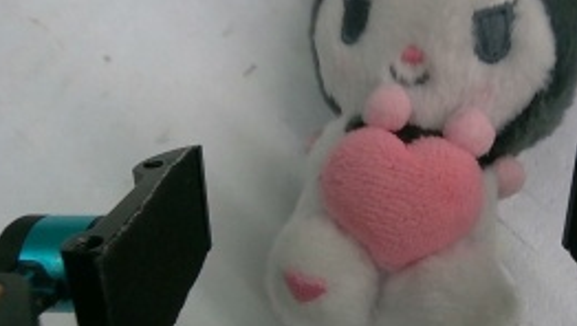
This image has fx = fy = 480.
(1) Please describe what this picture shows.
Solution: A white and dark grey plush toy with a big pink heart on its front lies on a pale surface, with black gripper jaws at the edges of the view.
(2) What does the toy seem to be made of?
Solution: Soft, fuzzy plush fabric
(3) what's the real distance the plush toy near <421, 144> to the spot at pixel <419, 18>
Solution: 1.0 in
(4) How long would a straight line from the spot at pixel <401, 27> to the spot at pixel <124, 258> be?
Solution: 2.6 in
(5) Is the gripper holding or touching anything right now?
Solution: No, nothing
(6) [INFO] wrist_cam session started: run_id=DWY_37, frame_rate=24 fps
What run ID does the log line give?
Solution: The run ID is DWY_37.
(7) Which one is deeper in the image, the plush toy near <421, 144> or the spot at pixel <100, 62>?
Solution: the spot at pixel <100, 62>
